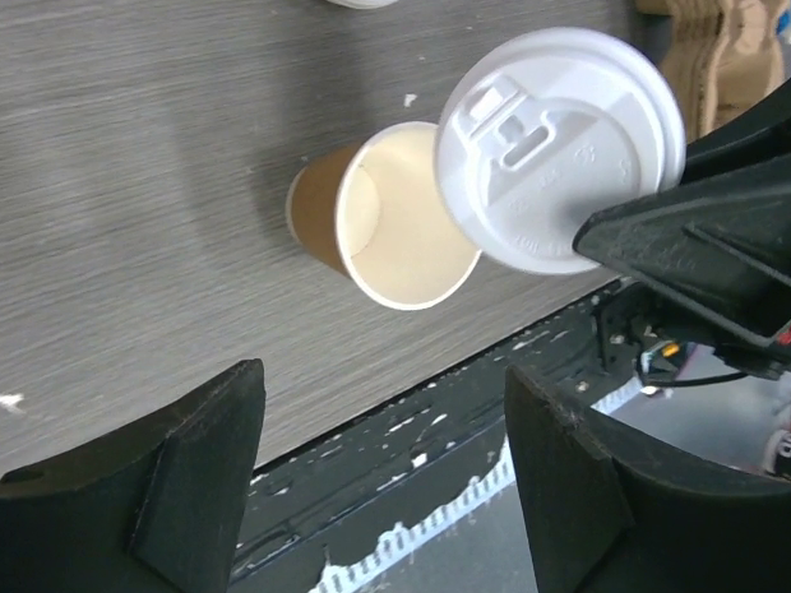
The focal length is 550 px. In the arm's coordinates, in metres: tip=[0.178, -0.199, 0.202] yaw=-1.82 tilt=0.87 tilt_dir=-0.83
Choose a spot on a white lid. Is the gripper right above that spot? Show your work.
White lid: pixel (561, 129)
Going straight down, the gripper lands at: (199, 287)
Gap right in the image: about 0.077 m
Gap up in the image: about 0.070 m
Image right, in the arm's axes = (cos(yaw), sin(yaw)) = (cos(-1.82), sin(-1.82)) = (-0.247, -0.969)
Image up, in the arm's axes = (-sin(yaw), cos(yaw)) = (0.969, -0.247)
Move = gap right * image right + gap up * image up = 0.077 * (-0.247, -0.969) + 0.070 * (0.969, -0.247) = (0.049, -0.092) m
New position = tip + move = (0.178, -0.199) + (0.049, -0.092) = (0.227, -0.291) m
Distance to move = sqrt(0.049^2 + (-0.092)^2) = 0.104 m
Lined up (within 0.02 m)? 0.104 >= 0.02, so no
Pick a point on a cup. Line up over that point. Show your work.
Cup: pixel (370, 225)
Going straight down, the gripper lands at: (199, 287)
Gap right in the image: about 0.106 m
Gap up in the image: about 0.033 m
Image right, in the arm's axes = (cos(yaw), sin(yaw)) = (cos(-1.82), sin(-1.82)) = (-0.247, -0.969)
Image up, in the arm's axes = (-sin(yaw), cos(yaw)) = (0.969, -0.247)
Move = gap right * image right + gap up * image up = 0.106 * (-0.247, -0.969) + 0.033 * (0.969, -0.247) = (0.006, -0.111) m
New position = tip + move = (0.178, -0.199) + (0.006, -0.111) = (0.184, -0.310) m
Distance to move = sqrt(0.006^2 + (-0.111)^2) = 0.111 m
Lined up before moving (within 0.02 m)? 0.111 >= 0.02, so no
